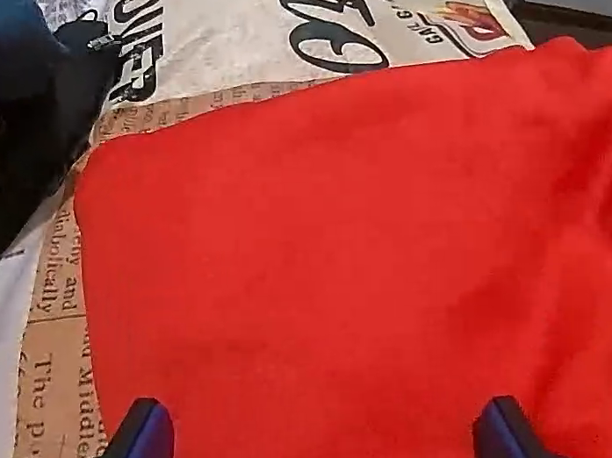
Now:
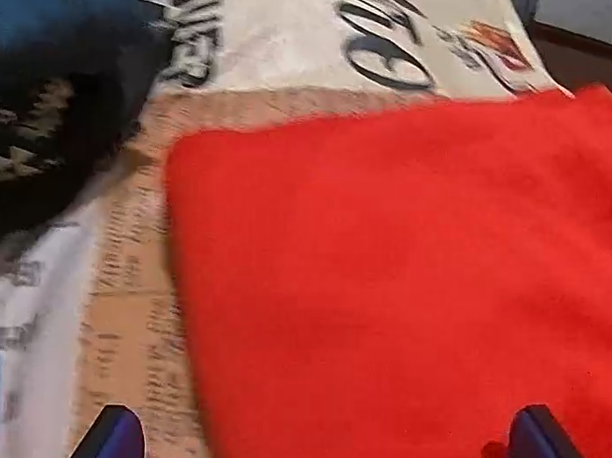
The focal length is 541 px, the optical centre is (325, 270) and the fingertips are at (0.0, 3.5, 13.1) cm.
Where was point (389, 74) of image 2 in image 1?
[339, 58]
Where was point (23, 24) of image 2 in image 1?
out of view
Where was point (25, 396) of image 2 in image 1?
out of view
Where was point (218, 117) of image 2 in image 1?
[156, 124]
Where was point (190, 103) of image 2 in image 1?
[133, 116]
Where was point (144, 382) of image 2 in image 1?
[77, 410]
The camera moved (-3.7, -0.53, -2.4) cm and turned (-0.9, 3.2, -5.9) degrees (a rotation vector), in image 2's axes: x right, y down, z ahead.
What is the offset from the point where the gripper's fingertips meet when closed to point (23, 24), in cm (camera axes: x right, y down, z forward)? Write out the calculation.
In image 1: out of view, so can't triangulate
Depth ~ 16.9 cm
Right of the camera ~ -11.7 cm
Down from the camera ~ -9.5 cm
From the fingertips = (right, down, depth) - fingertips = (-11.7, -9.5, 16.9) - (0.0, 3.5, 13.1) = (-11.7, -13.0, 3.8) cm
Between the fingers? no
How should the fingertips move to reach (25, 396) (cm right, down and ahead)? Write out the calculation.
In image 1: out of view, so can't triangulate
Depth ~ 21.3 cm
Right of the camera ~ -13.6 cm
Down from the camera ~ 5.7 cm
From the fingertips = (right, down, depth) - fingertips = (-13.6, 5.7, 21.3) - (0.0, 3.5, 13.1) = (-13.6, 2.2, 8.2) cm
Between the fingers? no
